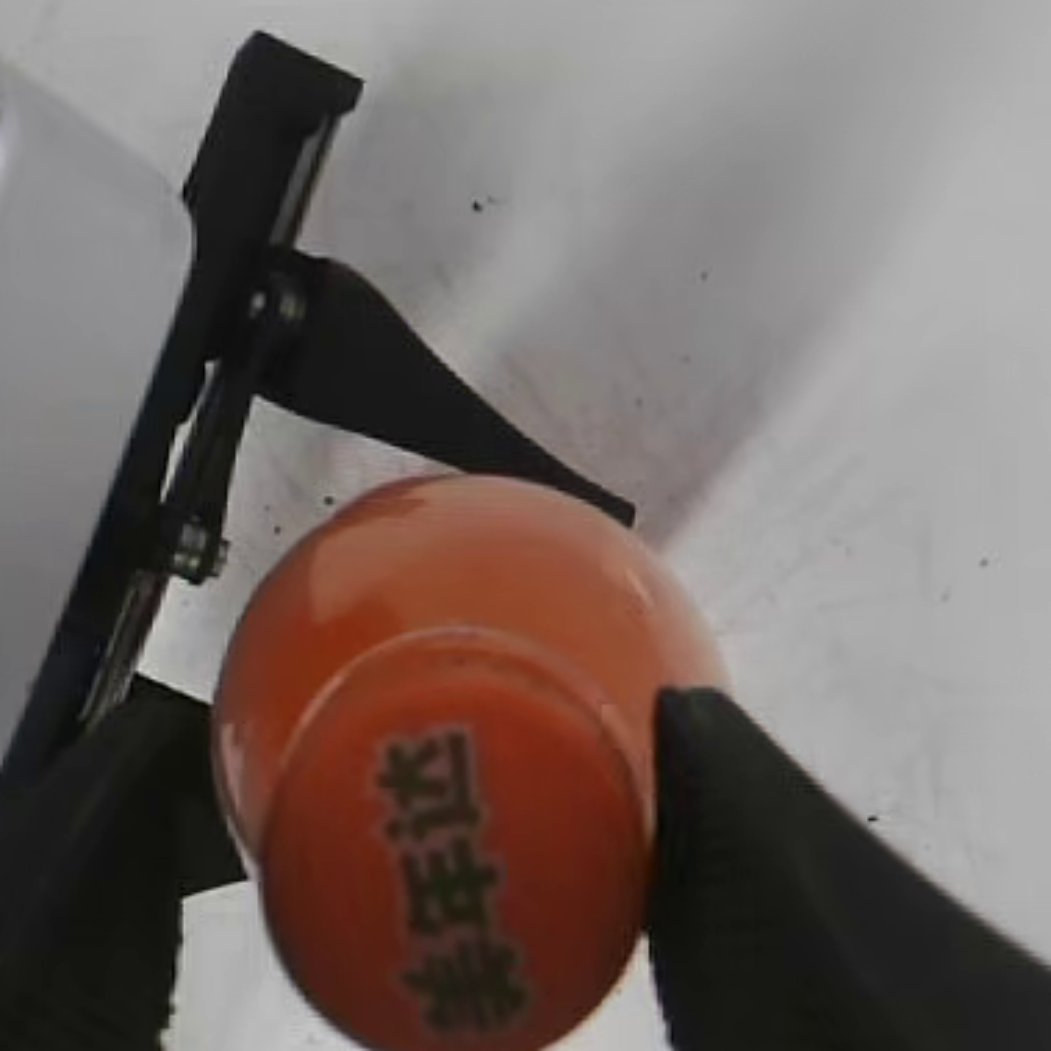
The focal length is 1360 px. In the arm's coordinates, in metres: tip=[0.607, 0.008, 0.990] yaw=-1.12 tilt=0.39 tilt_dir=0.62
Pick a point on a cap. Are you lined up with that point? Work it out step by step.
Cap: pixel (453, 852)
Where the gripper would land: (417, 806)
Gap right in the image: about 0.004 m
Gap up in the image: about 0.001 m
Image right, in the arm's axes = (cos(yaw), sin(yaw)) = (cos(-1.12), sin(-1.12)) = (0.436, -0.900)
Image up, in the arm's axes = (-sin(yaw), cos(yaw)) = (0.900, 0.436)
Move = gap right * image right + gap up * image up = 0.004 * (0.436, -0.900) + 0.001 * (0.900, 0.436) = (0.003, -0.003) m
New position = tip + move = (0.607, 0.008) + (0.003, -0.003) = (0.610, 0.005) m
Length of the move = sqrt(0.003^2 + (-0.003)^2) = 0.004 m
Lined up (within 0.02 m)? 0.004 < 0.02, so yes
